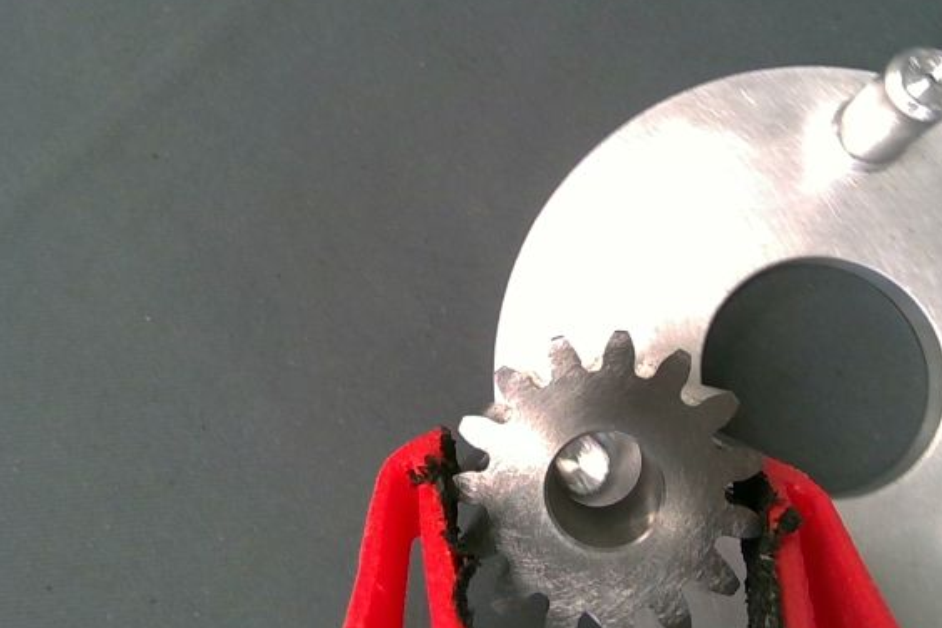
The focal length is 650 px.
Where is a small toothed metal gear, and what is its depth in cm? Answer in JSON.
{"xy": [612, 543], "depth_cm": 8.0}
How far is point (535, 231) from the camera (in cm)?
13.8
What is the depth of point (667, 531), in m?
0.080
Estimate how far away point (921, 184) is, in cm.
13.4
